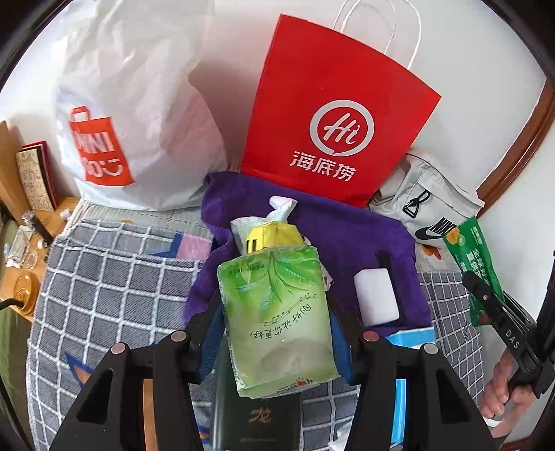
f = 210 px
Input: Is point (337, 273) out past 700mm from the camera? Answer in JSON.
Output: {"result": false}
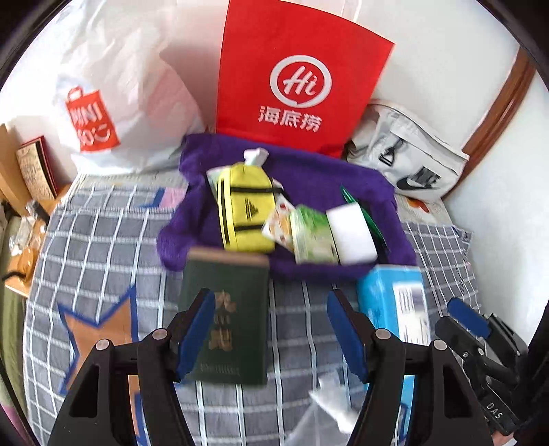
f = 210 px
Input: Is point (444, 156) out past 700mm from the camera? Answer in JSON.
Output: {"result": false}
